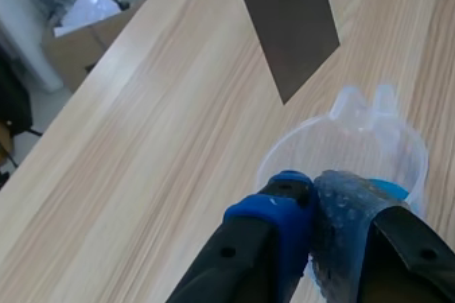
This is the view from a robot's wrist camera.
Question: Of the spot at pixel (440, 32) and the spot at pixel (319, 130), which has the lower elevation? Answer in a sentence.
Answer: It's the spot at pixel (440, 32).

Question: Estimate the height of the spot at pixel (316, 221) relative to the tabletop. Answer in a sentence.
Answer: Its height is 19.3 cm.

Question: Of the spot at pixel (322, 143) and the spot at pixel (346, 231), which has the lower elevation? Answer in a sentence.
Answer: The spot at pixel (322, 143) is lower.

